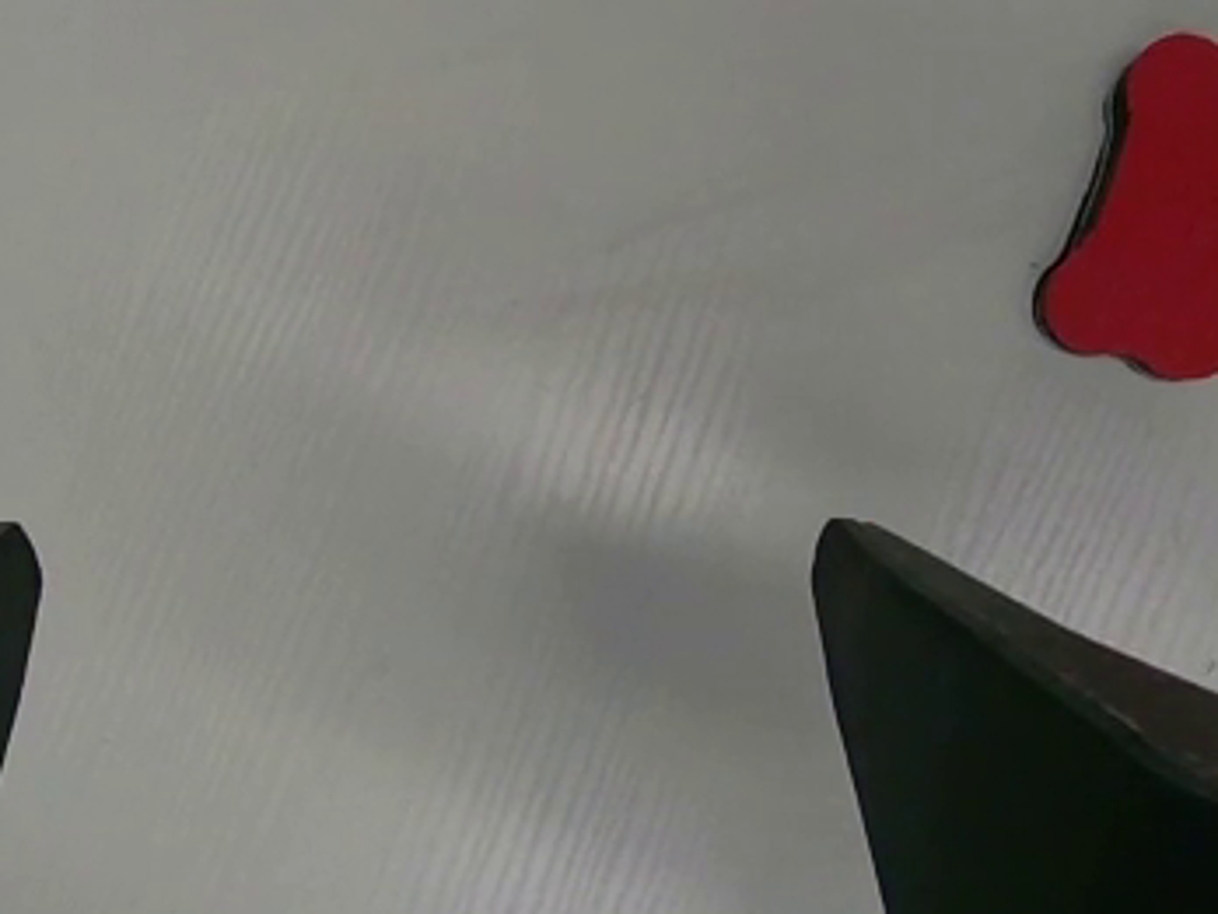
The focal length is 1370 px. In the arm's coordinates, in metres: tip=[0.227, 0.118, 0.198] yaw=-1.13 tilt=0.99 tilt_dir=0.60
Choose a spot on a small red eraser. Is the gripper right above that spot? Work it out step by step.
Small red eraser: pixel (1146, 288)
Spot straight below the gripper: (619, 536)
Offset right in the picture ≈ 0.115 m
Offset up in the picture ≈ 0.052 m
Picture right, in the arm's axes = (cos(yaw), sin(yaw)) = (cos(-1.13), sin(-1.13)) = (0.427, -0.904)
Picture up, in the arm's axes = (-sin(yaw), cos(yaw)) = (0.904, 0.427)
Move = offset right × picture right + offset up × picture up = 0.115 × (0.427, -0.904) + 0.052 × (0.904, 0.427) = (0.096, -0.082) m
Goal = tip + move = (0.227, 0.118) + (0.096, -0.082) = (0.323, 0.036) m
Length of the move = √(0.096² + (-0.082)²) = 0.126 m
Lined up (within 0.02 m)? 0.126 ≥ 0.02, so no
